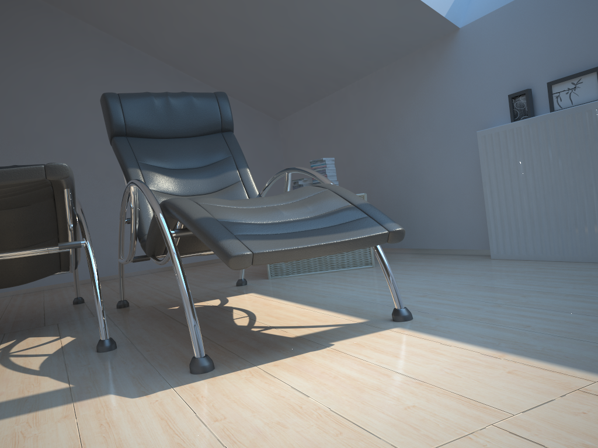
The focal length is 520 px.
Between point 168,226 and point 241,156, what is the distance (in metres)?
1.28

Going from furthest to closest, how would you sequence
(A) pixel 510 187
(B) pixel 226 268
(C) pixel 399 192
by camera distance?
1. (B) pixel 226 268
2. (C) pixel 399 192
3. (A) pixel 510 187

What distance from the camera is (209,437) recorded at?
42.4 inches

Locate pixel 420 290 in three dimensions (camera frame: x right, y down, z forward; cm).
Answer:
(58, 32, 246)

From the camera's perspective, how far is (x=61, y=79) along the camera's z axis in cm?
496

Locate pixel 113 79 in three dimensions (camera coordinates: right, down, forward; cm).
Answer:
(-186, -144, 517)

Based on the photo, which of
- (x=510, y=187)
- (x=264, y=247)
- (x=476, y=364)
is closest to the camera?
(x=476, y=364)

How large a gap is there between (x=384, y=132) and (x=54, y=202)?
9.02 ft

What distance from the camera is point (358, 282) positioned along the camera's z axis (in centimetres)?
296

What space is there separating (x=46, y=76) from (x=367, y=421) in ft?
16.2

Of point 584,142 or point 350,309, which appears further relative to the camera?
point 584,142

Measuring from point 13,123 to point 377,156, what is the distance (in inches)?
131

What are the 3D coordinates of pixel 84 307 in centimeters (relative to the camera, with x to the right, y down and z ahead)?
(-138, 54, 333)

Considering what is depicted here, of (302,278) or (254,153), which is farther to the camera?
(254,153)

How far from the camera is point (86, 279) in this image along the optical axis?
5005 mm

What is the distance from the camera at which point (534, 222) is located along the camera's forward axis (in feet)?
9.54

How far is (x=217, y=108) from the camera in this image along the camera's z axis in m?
3.14

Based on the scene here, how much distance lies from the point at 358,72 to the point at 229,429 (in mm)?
3709

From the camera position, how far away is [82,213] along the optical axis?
92.8 inches

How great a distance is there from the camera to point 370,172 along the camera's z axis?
447cm

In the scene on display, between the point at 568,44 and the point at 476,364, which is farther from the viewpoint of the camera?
the point at 568,44

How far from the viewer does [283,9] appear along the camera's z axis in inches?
150

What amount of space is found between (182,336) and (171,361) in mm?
362
